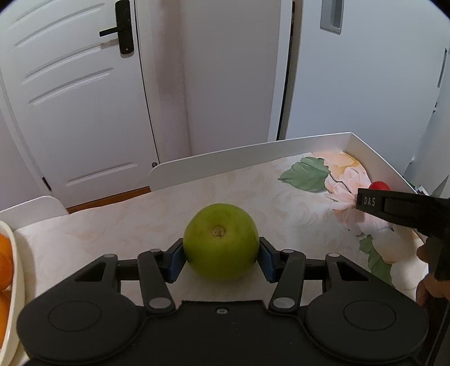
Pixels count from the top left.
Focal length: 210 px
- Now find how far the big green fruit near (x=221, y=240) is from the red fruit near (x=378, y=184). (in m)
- 0.20 m
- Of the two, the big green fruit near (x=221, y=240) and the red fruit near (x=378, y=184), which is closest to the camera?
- The big green fruit
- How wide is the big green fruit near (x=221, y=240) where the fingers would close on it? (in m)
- 0.05 m
